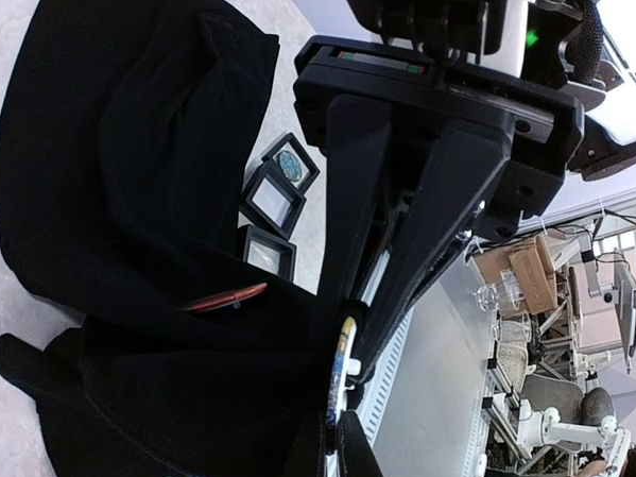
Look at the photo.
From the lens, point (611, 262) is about 72.4 centimetres away.
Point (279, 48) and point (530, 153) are 47.6 centimetres apart.
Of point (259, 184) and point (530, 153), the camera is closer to point (530, 153).
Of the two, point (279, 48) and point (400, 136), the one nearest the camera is point (400, 136).
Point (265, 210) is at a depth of 40.7 centimetres.
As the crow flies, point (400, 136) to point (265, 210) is 31.0 centimetres.
